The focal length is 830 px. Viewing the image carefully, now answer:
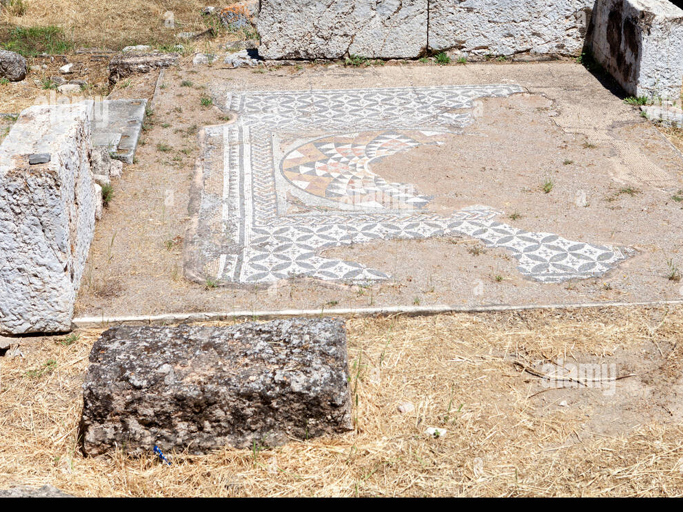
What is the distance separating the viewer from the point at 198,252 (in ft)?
16.3

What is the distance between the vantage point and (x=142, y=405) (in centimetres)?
335

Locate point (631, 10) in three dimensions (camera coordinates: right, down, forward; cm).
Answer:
(256, -217, 718)

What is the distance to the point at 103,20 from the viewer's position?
428 inches

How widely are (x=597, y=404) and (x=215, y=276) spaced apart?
218cm

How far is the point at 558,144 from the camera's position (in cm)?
638

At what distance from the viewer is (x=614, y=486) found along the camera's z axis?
319cm

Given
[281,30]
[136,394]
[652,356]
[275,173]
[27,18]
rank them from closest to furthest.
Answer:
[136,394] → [652,356] → [275,173] → [281,30] → [27,18]

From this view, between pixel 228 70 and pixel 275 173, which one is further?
pixel 228 70

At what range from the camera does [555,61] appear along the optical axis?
8.41m

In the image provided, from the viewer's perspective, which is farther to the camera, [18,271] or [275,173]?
[275,173]

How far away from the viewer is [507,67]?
8.24 metres

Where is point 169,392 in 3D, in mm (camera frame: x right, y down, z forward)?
(-679, 542, 3337)

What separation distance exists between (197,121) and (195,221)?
75.2 inches

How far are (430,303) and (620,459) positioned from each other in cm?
139

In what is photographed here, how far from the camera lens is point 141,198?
5.68m

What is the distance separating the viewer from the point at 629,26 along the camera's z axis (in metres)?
7.25

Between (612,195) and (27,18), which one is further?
(27,18)

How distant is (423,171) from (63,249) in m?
2.76

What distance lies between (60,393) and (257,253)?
1466 millimetres

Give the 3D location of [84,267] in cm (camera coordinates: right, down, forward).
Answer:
(-144, 6, 471)

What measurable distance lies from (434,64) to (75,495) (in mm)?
6229

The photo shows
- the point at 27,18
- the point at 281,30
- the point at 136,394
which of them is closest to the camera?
the point at 136,394
